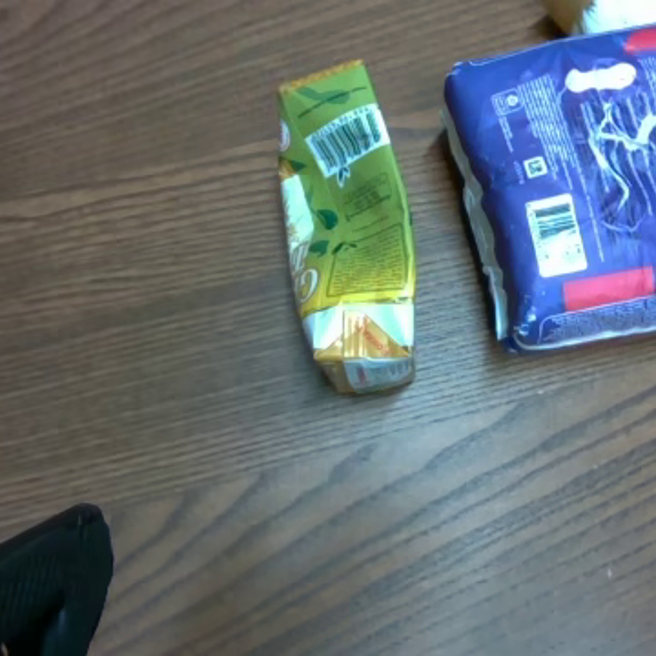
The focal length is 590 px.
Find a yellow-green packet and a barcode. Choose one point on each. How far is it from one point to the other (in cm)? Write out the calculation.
Yellow-green packet: at (345, 201), depth ≈ 25.0 cm
Barcode: at (354, 135), depth ≈ 24.3 cm
Gap across the image ≈ 2.6 cm
Depth gap = 25.0 - 24.3 = 0.7 cm
Straight-line distance = √(gap across the image² + depth gap²) = √(2.6² + 0.7²) = 2.7 cm
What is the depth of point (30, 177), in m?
0.296
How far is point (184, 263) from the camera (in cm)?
28.7
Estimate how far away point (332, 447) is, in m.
0.265
